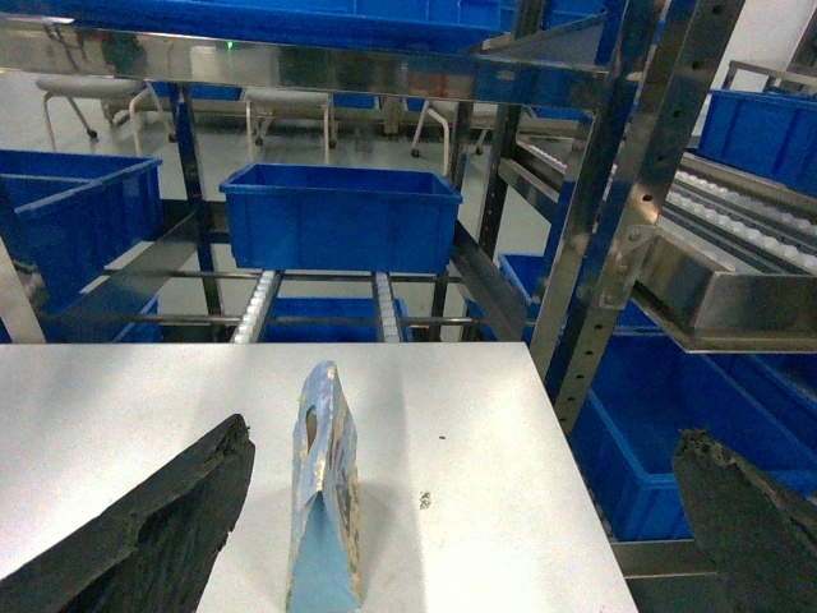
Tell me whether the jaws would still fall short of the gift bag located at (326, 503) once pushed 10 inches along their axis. no
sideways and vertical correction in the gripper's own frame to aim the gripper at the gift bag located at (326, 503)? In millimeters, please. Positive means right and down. (-70, 190)
